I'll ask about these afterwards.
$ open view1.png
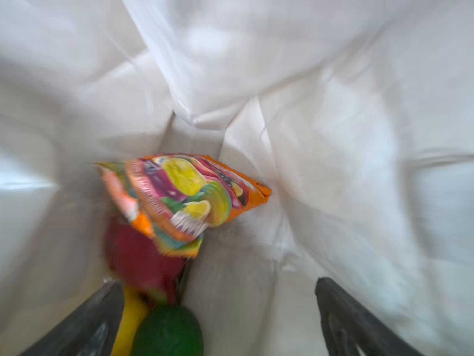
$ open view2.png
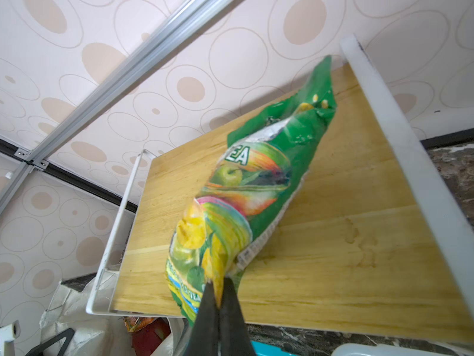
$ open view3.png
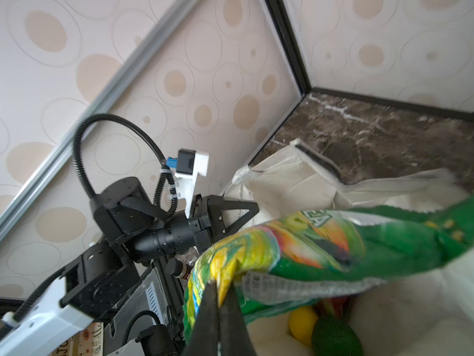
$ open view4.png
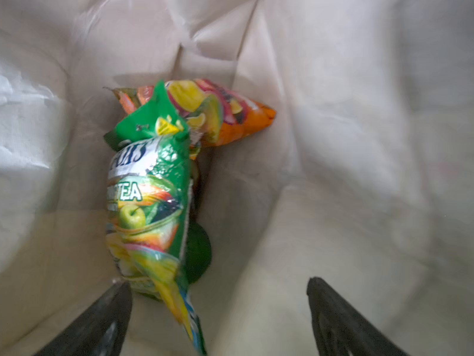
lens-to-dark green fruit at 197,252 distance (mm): 200
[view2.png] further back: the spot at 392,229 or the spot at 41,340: spot at 41,340
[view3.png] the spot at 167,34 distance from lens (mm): 414
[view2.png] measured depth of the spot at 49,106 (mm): 451
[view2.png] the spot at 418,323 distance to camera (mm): 103
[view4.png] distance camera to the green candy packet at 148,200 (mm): 133
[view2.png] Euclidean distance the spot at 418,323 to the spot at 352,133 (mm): 113
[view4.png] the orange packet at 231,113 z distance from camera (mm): 185
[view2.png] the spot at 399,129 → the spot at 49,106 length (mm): 662
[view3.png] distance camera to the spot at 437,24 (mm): 379
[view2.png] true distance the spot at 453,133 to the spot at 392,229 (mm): 473
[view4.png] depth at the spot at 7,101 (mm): 107
